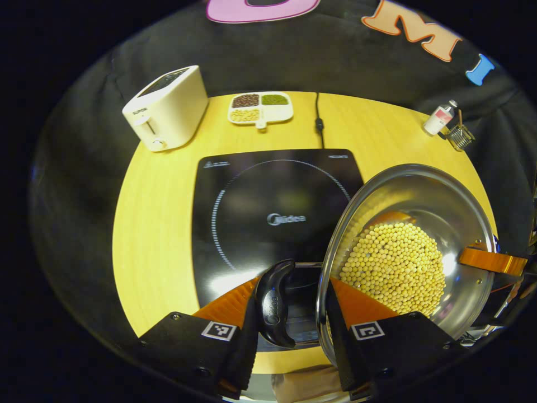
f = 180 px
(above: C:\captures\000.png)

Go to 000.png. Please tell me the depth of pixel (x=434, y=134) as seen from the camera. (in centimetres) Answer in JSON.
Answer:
{"result_cm": 34.9}
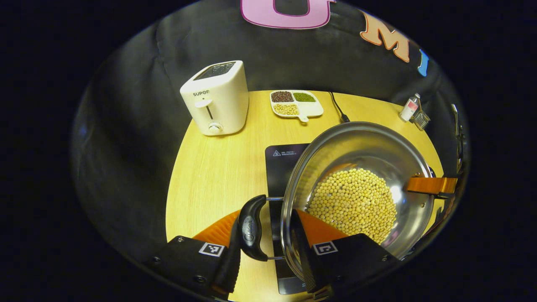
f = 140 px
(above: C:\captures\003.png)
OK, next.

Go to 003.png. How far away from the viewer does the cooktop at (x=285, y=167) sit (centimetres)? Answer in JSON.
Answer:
{"result_cm": 21.6}
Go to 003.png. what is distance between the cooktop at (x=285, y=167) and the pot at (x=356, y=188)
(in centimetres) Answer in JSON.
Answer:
{"result_cm": 12.3}
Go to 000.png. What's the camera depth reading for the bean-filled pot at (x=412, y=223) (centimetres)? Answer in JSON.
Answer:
{"result_cm": 17.0}
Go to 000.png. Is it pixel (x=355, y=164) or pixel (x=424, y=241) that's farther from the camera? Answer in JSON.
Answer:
{"result": "pixel (x=355, y=164)"}
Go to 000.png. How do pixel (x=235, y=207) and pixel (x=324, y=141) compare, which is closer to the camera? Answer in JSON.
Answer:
{"result": "pixel (x=235, y=207)"}
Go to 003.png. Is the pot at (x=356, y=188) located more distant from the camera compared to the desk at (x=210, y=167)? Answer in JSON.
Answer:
{"result": false}
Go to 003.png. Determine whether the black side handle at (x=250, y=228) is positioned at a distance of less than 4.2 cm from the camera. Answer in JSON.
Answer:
{"result": false}
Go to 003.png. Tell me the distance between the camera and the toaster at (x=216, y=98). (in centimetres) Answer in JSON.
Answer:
{"result_cm": 21.6}
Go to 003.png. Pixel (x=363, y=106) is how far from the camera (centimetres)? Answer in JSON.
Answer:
{"result_cm": 40.2}
